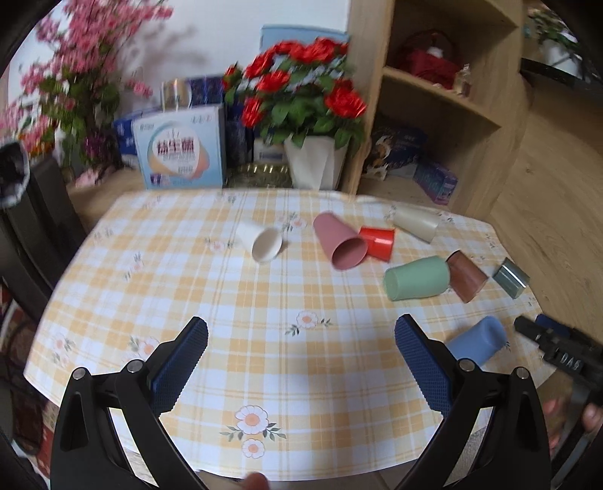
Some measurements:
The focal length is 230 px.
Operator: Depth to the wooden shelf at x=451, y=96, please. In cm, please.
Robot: roughly 37.2cm
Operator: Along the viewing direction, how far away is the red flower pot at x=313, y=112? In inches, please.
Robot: roughly 15.6in
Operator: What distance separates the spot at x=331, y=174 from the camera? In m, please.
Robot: roughly 0.554m
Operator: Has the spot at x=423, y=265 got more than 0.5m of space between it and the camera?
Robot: no
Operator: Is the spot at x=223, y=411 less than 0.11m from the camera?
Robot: no
